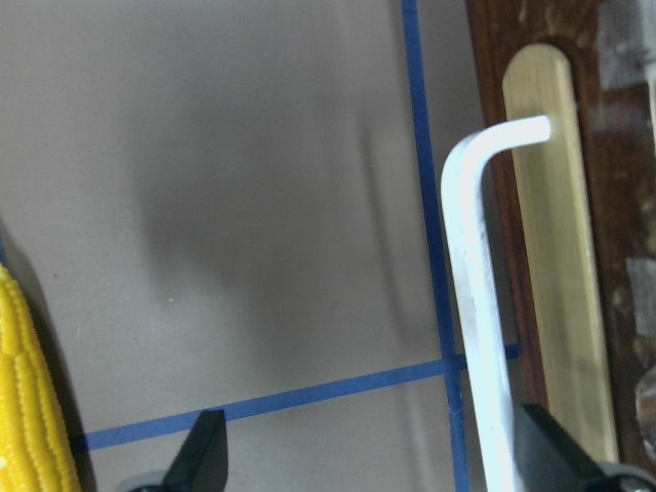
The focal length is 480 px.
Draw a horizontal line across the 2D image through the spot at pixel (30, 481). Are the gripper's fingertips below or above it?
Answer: above
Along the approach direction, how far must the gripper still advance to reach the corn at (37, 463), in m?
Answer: 0.050 meters
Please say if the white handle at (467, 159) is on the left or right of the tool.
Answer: right
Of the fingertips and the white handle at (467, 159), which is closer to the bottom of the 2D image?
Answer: the fingertips
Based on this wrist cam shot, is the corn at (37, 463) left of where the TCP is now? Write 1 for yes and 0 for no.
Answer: 1
